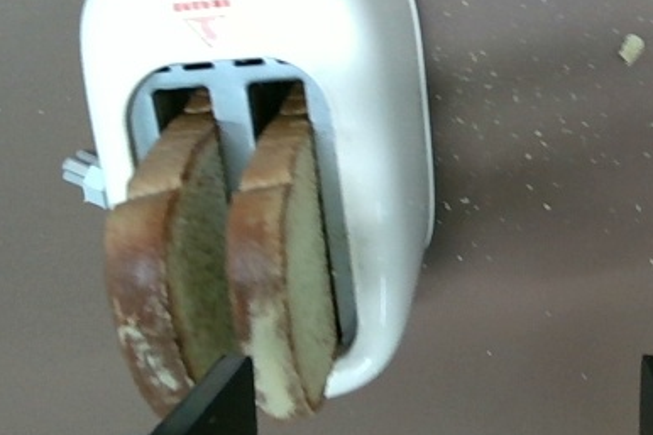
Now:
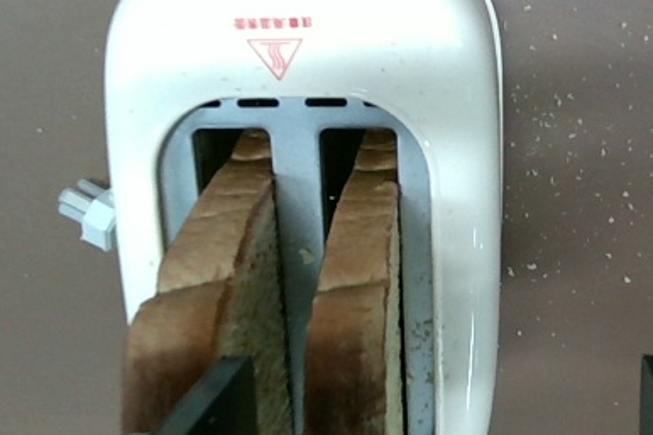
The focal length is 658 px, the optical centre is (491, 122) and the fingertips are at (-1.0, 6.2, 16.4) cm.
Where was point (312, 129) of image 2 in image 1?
[241, 84]
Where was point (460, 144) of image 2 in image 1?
[353, 88]
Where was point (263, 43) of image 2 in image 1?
[196, 20]
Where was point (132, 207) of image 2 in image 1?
[111, 154]
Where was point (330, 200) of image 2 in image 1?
[257, 135]
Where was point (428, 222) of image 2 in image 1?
[334, 148]
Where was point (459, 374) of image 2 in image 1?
[371, 266]
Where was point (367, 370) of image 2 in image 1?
[269, 236]
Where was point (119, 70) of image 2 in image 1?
[91, 50]
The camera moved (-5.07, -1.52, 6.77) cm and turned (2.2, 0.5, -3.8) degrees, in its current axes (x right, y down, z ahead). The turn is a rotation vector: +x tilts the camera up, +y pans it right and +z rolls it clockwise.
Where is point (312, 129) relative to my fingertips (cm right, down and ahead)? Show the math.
Match in image 1: (241, 84)
Lens distortion: small
Corrected for the turn = (241, 84) rotated by (-2.2, -0.5, 3.8) degrees = (237, 93)
Parallax in x = 237 - 312 = -75 px
Pixels from centre = 237 - 491 = -254 px
Depth = (focal length · move right - pixels from centre · move ahead) / parallax = (658 · (-5.07) - (-254) · 6.77) / (-75) = (-3336.06 - (-1719.58)) / (-75) = -1616.48 / (-75) = 21.6 cm
Right of the camera = (x - centre x) · depth / focal length = (312 - 491) · 21.6 / 658 = -5.9 cm
Down from the camera = (y - centre y) · depth / focal length = (129 - 122) · 21.6 / 658 = 0.2 cm
Offset = (right, down, depth) - fingertips = (-5.9, 0.2, 21.6) - (-1.0, 6.2, 16.4) = (-4.9, -6.0, 5.2) cm
Between the fingers? no
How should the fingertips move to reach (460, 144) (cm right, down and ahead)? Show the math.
Match in image 1: (353, 88)
Lens distortion: small
Corrected for the turn = (353, 88) rotated by (-2.2, -0.5, 3.8) degrees = (349, 104)
Parallax in x = 349 - 460 = -111 px
Pixels from centre = 349 - 491 = -142 px
Depth = (focal length · move right - pixels from centre · move ahead) / parallax = (658 · (-5.07) - (-142) · 6.77) / (-111) = (-3336.06 - (-961.34)) / (-111) = -2374.72 / (-111) = 21.4 cm
Right of the camera = (x - centre x) · depth / focal length = (460 - 491) · 21.4 / 658 = -1.0 cm
Down from the camera = (y - centre y) · depth / focal length = (144 - 122) · 21.4 / 658 = 0.7 cm
Offset = (right, down, depth) - fingertips = (-1.0, 0.7, 21.4) - (-1.0, 6.2, 16.4) = (0.0, -5.5, 5.0) cm
Between the fingers? no
